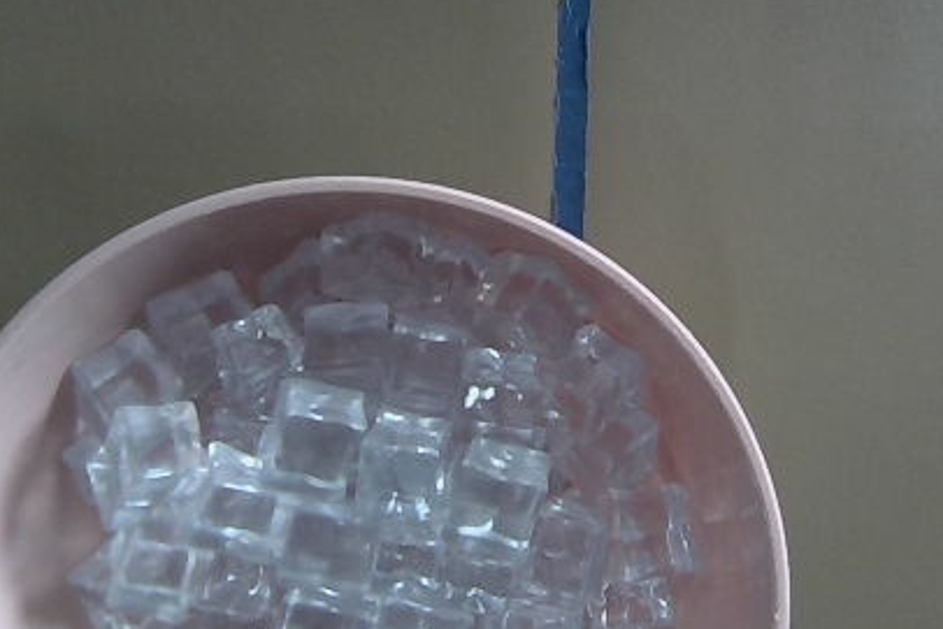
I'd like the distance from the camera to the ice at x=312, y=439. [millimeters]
270 mm

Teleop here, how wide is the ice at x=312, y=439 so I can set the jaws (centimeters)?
2 cm

